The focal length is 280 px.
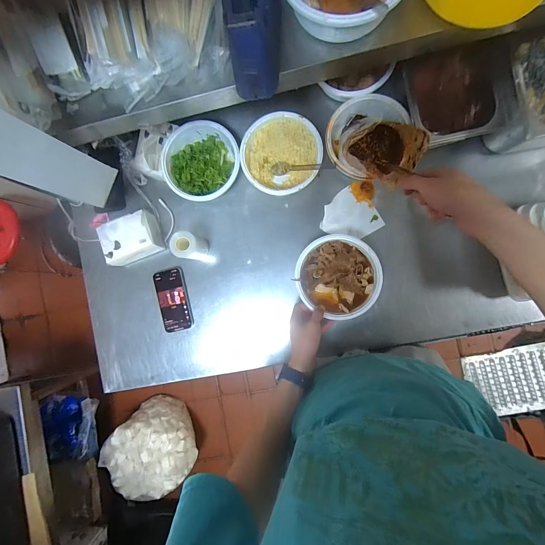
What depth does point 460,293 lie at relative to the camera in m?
0.59

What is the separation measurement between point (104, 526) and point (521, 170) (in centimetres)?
212.1

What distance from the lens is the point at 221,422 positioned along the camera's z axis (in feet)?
4.70

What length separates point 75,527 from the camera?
129.0 cm

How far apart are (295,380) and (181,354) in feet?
1.03

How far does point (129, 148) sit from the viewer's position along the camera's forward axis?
65.6cm

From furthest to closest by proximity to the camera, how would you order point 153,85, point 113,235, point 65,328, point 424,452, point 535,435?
point 65,328 > point 535,435 > point 113,235 > point 153,85 > point 424,452

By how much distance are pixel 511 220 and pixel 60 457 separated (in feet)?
6.01

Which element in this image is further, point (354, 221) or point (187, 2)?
point (354, 221)

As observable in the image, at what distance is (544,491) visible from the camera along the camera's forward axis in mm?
231

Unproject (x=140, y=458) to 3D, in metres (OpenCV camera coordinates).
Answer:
(-0.595, 0.837, 1.247)

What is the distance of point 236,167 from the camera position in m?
0.59

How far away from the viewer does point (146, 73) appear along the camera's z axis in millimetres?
409

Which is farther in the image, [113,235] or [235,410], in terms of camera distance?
[235,410]

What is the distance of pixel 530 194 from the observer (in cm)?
58.0

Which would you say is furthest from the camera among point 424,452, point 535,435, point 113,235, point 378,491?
point 535,435

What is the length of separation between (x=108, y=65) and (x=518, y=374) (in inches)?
72.80

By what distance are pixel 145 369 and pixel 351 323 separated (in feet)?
1.64

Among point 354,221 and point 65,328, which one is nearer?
point 354,221

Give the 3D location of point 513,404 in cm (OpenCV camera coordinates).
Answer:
(113.2, 62.0, 130.4)

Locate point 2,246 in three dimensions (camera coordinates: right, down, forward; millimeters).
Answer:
(-1197, -115, 1229)

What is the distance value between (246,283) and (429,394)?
0.41 m

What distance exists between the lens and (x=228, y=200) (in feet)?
2.08
